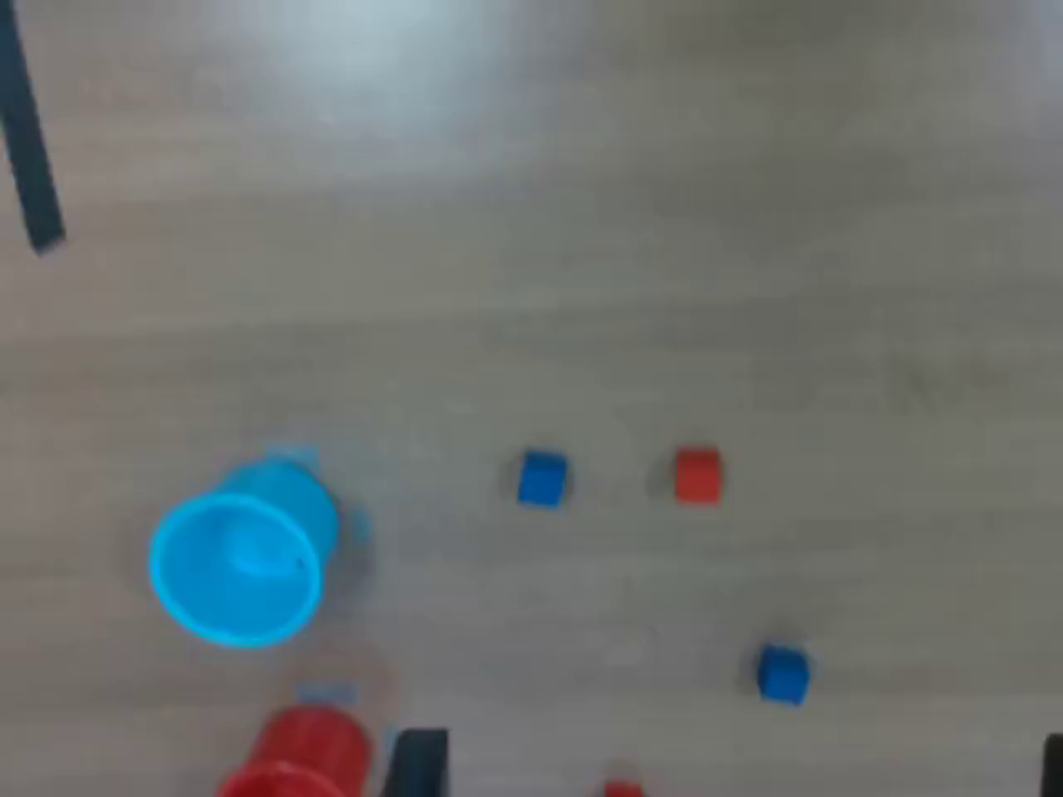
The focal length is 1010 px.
Q1. If the camera can't move and both are equally far away, which of the blue cup or the cube @ (543, 474) would need a more telephoto setting to fill the picture?
A1. the cube

Q2. Would the gripper need to open wider for the cube @ (543, 474) than for the blue cup?
A2. no

Q3. Would moving the blue cup a bit to the right, as the camera sees it, bring it sideways closer to the cube @ (543, 474)?
A3. yes

Q4. Panning which way, left or right, would be a mistake if you want the blue cup centred in the shot?
A4. right

